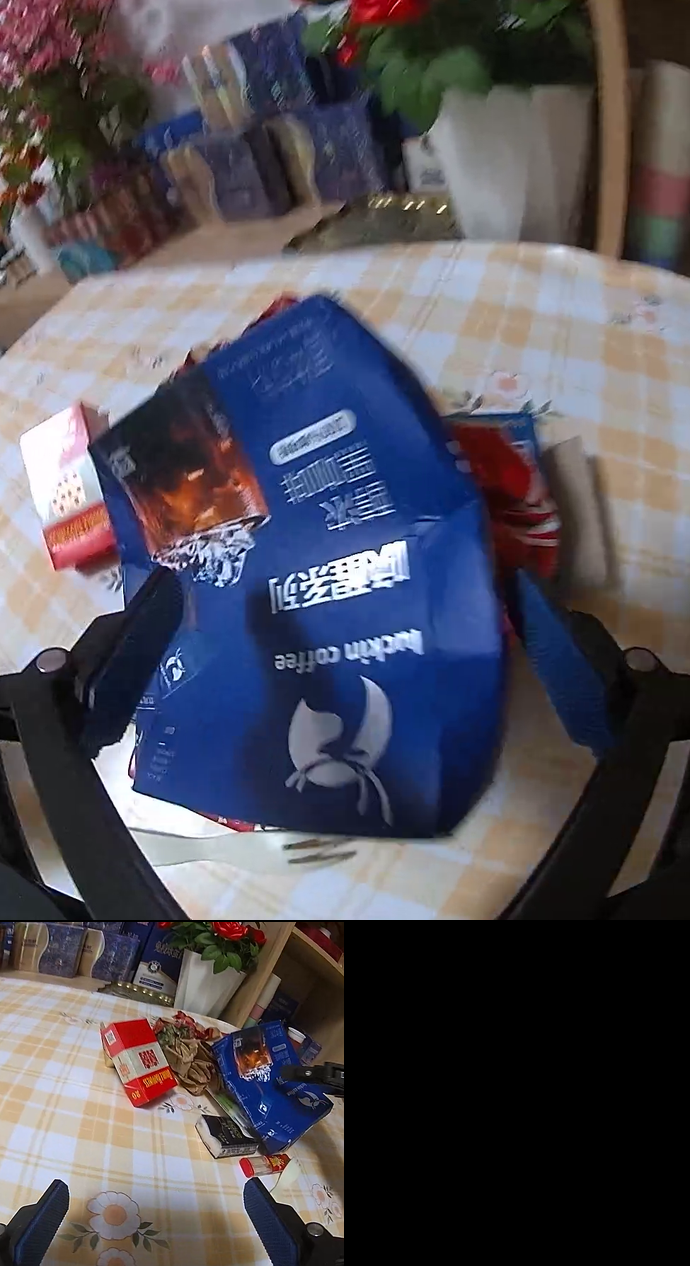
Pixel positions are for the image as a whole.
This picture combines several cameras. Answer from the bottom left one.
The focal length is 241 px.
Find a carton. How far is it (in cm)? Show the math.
Location: (139, 1065)
Endpoints: (119, 1021), (157, 1097)
Apparent size = sqrt((157 - 119)**2 + (1097 - 1021)**2) = 85 px
Real size ~ 8.9 cm
Distance from the camera = focal length * real size / apparent size = 241 * 8.9 / 85 = 25.2 cm
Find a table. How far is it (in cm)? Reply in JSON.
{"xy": [0, 1089], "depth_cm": 20.3}
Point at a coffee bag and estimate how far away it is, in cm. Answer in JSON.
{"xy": [270, 1085], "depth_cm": 27.5}
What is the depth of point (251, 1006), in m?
0.542
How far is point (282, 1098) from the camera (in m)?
0.267
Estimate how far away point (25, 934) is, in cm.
49.9
